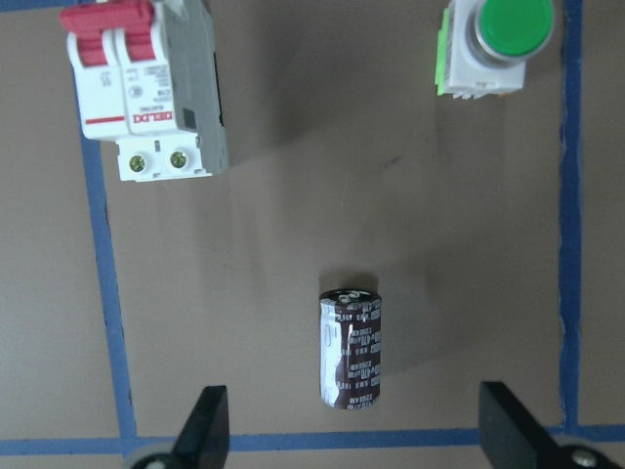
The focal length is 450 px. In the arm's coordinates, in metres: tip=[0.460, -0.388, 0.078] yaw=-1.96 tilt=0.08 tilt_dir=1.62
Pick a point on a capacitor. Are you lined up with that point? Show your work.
Capacitor: at (350, 310)
Where the gripper would land: (350, 347)
Gap right in the picture: about -0.001 m
Gap up in the picture: about 0.017 m
Picture right, in the arm's axes = (cos(yaw), sin(yaw)) = (cos(-1.96), sin(-1.96)) = (-0.379, -0.925)
Picture up, in the arm's axes = (-sin(yaw), cos(yaw)) = (0.925, -0.379)
Move = gap right * picture right + gap up * picture up = -0.001 * (-0.379, -0.925) + 0.017 * (0.925, -0.379) = (0.016, -0.006) m
Goal = tip + move = (0.460, -0.388) + (0.016, -0.006) = (0.476, -0.394) m
Distance to move = sqrt(0.016^2 + (-0.006)^2) = 0.017 m
Lined up (within 0.02 m)? 0.017 < 0.02, so yes
